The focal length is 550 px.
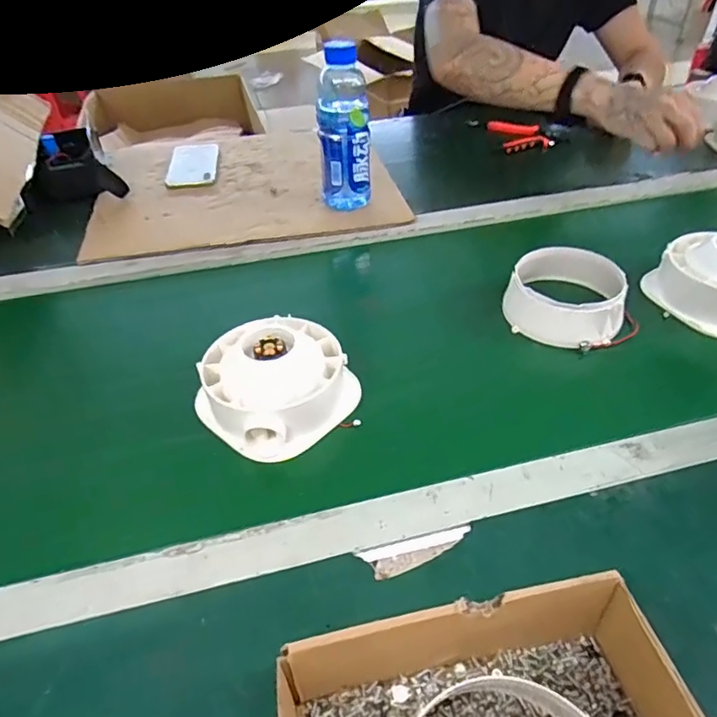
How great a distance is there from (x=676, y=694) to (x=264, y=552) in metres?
0.261

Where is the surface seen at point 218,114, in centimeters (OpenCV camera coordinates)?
(-39.1, -68.4, 153.1)

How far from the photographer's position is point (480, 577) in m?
0.379

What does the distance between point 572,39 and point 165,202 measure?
1.015 meters

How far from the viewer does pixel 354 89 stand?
2.306 feet

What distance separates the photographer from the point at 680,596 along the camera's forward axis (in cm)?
36.8

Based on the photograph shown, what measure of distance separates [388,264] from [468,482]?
485mm

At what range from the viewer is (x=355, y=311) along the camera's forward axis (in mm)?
898

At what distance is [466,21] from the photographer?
923 millimetres

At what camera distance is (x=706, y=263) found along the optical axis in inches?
23.31

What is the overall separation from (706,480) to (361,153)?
1.817 feet

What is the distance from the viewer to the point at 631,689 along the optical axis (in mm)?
313

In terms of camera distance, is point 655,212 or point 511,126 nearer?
point 655,212

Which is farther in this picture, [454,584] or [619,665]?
[454,584]

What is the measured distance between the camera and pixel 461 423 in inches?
34.73

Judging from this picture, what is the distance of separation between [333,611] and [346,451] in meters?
0.570

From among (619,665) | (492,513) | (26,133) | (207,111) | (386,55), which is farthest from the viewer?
(386,55)

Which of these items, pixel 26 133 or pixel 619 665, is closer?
pixel 619 665

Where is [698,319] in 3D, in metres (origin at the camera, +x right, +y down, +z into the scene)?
(0.373, -0.043, 0.600)

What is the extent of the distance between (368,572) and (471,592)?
0.072 meters

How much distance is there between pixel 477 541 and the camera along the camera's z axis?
0.401 m

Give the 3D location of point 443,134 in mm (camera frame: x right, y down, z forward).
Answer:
(166, -440, 1073)

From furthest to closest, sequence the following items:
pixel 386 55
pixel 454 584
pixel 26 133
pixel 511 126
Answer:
pixel 386 55 > pixel 511 126 > pixel 26 133 > pixel 454 584
